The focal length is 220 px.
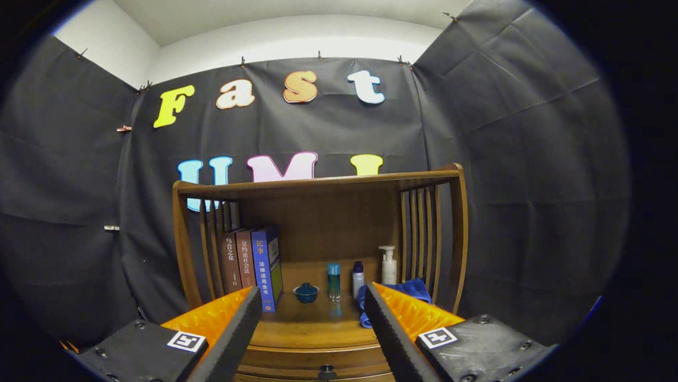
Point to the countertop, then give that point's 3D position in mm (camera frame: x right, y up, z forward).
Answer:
(313, 332), at (-45, -368, 407)

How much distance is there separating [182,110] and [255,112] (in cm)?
45.8

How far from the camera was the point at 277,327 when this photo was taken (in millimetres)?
420

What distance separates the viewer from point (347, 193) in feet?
2.394

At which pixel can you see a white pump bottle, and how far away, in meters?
[389,266], 0.615 meters

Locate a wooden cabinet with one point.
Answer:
(320, 376)

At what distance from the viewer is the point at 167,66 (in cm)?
100.0

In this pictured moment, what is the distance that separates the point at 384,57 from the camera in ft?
4.144

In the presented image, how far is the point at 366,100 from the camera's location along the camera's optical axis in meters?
1.112

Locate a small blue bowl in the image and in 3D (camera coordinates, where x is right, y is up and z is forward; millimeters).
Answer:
[305,292], at (-86, -329, 561)

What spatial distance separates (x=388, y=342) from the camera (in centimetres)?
8.1

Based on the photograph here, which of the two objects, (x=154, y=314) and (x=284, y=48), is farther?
(x=284, y=48)

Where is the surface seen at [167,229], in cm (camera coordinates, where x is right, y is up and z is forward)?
(-84.4, -22.1, 84.7)

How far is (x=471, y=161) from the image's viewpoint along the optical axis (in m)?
1.000

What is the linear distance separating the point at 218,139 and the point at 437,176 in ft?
3.243

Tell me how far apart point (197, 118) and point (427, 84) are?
1396 millimetres

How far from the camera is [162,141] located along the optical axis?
89.1cm

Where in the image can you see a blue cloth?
(408, 291)

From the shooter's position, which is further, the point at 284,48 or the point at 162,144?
the point at 284,48

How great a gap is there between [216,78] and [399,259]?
1408 millimetres

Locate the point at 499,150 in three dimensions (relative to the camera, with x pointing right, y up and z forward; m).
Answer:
(0.761, 0.214, 0.821)

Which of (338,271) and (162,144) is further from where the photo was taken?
(162,144)

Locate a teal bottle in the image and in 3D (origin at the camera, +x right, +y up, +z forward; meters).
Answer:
(334, 280), at (-0.006, -0.295, 0.593)
